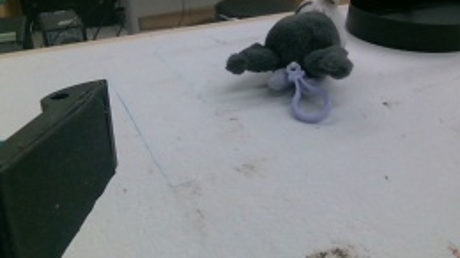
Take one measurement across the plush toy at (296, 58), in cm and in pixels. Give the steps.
Physical size ≈ 7.3 cm
Endpoints: (275, 90), (326, 15)
Size in pixels = sqrt((326 - 275)^2 + (90 - 15)^2) = 91 px
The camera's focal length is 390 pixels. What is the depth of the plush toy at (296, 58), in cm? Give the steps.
Distance = focal length * physical size / size in pixels = 390 * 7.3 / 91 = 31.3 cm
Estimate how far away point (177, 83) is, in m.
0.320
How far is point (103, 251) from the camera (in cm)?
16.3
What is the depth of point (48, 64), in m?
0.356
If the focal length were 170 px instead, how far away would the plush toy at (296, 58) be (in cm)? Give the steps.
Distance = focal length * physical size / size in pixels = 170 * 7.3 / 91 = 13.6 cm
